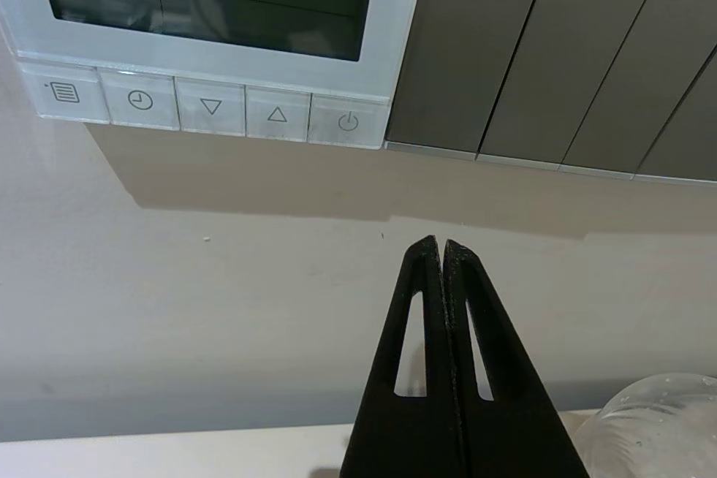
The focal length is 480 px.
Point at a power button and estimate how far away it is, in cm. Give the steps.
Location: (347, 119)
Edges: (310, 118), (385, 126)
Size in pixels = sqrt((385 - 310)^2 + (126 - 118)^2) = 75 px
Real size ≈ 2.0 cm
Distance from the camera = focal length * real size / size in pixels = 480 * 2.0 / 75 = 12.8 cm
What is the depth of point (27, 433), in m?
0.26
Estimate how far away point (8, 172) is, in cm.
14.2
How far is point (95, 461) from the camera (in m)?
0.22
